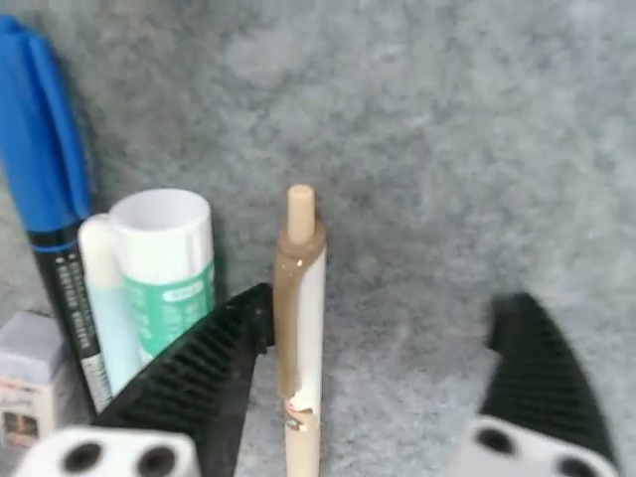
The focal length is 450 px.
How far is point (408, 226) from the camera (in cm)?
9.7
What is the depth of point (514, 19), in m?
0.074
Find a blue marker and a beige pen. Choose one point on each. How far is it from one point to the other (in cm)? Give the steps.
Blue marker: pixel (45, 148), depth ≈ 8.7 cm
Beige pen: pixel (298, 328), depth ≈ 10.5 cm
Offset across the image ≈ 6.1 cm
Depth offset = 10.5 - 8.7 = 1.8 cm
Distance = sqrt(offset across the image^2 + depth offset^2) = sqrt(6.1^2 + 1.8^2) = 6.4 cm
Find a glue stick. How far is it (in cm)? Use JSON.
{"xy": [159, 268], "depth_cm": 9.1}
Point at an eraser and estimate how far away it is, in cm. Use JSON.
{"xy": [24, 379], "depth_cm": 11.4}
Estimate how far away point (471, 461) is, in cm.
7.0
